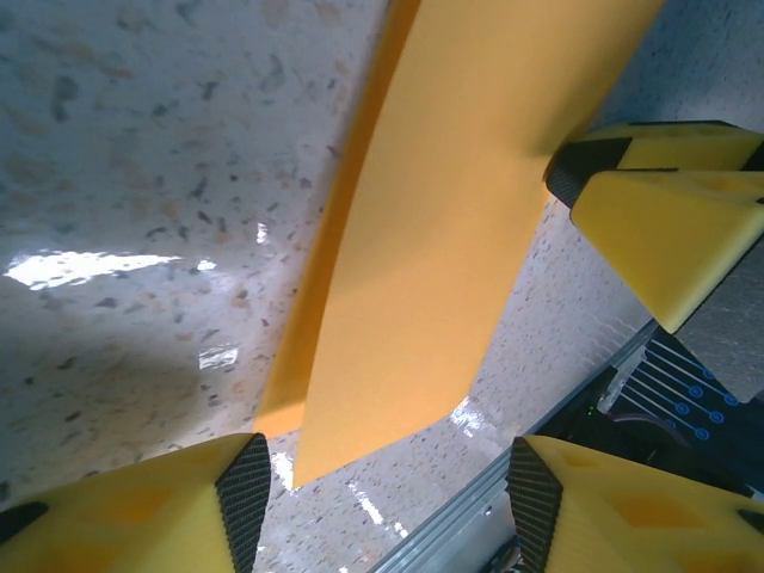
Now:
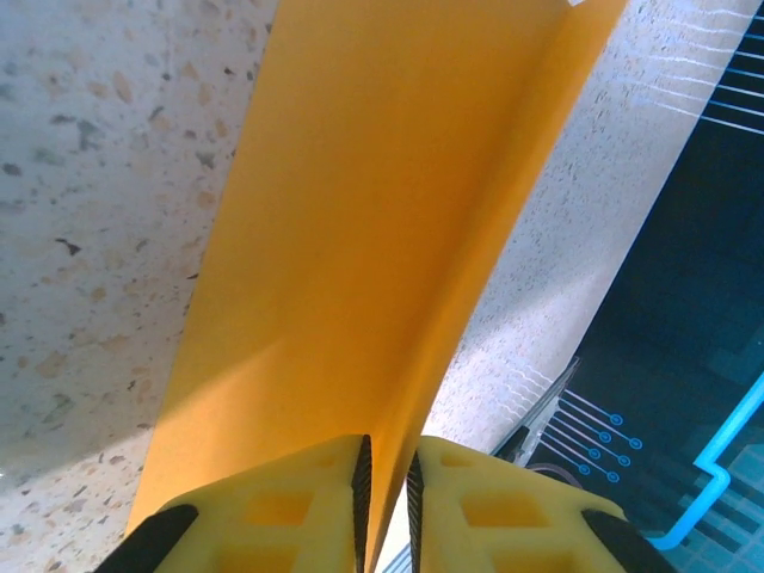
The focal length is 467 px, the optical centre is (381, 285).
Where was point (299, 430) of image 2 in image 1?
[448, 244]
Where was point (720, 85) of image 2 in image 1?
out of view
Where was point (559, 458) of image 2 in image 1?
[642, 412]
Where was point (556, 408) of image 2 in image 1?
[642, 359]
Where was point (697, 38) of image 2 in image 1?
out of view
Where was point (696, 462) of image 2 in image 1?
out of view
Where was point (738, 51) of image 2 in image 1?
out of view
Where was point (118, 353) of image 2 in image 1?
[330, 33]
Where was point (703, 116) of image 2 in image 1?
out of view
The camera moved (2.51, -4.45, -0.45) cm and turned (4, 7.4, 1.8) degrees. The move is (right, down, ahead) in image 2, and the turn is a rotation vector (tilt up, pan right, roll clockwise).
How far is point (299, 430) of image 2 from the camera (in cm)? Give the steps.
Match in image 1: (448, 244)
Lens distortion: small
With the camera's turn undone = (448, 244) rotated by (-4, -7.4, -1.8) degrees = (386, 276)
Parallax in y = 276 - 430 = -154 px
Pixels from centre = 276 - 285 = -9 px
Depth = (focal length * move down - pixels from centre * move ahead) / parallax = (467 * (-4.45) - (-9) * (-0.45)) / (-154) = (-2078.15 - 4.05) / (-154) = -2082.2 / (-154) = 13.5 cm
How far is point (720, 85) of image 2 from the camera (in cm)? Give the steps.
Match in image 1: out of view, so can't triangulate
Depth: about 54.8 cm
